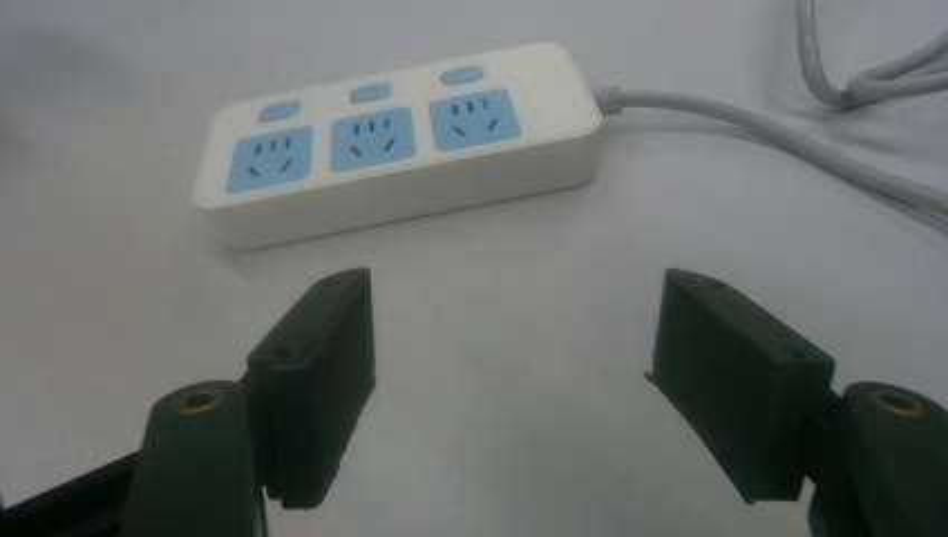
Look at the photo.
> Quick question, how long is the power strip?
165 mm.
